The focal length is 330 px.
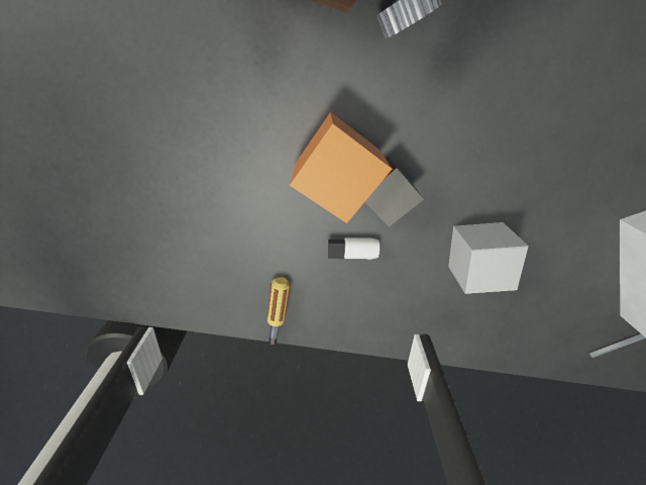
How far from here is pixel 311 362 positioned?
1.48m

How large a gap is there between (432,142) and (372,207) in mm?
76

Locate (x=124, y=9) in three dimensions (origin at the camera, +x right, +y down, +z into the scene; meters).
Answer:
(-0.137, -0.161, 0.228)

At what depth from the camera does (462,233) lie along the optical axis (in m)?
0.30

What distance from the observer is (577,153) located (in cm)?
27.9

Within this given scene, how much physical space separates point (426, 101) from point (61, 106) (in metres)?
0.29

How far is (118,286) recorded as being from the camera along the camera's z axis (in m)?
0.34

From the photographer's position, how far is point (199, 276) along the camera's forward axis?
0.34 metres

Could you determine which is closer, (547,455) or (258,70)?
(258,70)

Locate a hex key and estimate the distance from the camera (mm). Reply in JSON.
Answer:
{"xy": [616, 345], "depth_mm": 385}

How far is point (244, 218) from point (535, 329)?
348 mm

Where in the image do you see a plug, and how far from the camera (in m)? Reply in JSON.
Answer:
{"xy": [353, 248], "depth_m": 0.305}

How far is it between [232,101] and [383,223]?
166 mm

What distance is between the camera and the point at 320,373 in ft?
4.96

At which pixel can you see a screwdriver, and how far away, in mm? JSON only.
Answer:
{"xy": [278, 305], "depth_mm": 335}

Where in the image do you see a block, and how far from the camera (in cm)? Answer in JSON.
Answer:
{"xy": [394, 196], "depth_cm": 25.9}

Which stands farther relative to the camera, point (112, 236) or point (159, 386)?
point (159, 386)

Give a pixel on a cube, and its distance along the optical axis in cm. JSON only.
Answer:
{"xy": [339, 169], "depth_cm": 23.1}

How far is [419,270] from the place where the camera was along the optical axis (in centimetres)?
33.7

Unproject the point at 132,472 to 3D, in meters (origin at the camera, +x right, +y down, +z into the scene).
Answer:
(-1.112, 1.342, 1.924)

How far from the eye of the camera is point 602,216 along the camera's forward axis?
0.31m

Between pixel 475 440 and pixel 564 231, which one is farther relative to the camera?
pixel 475 440
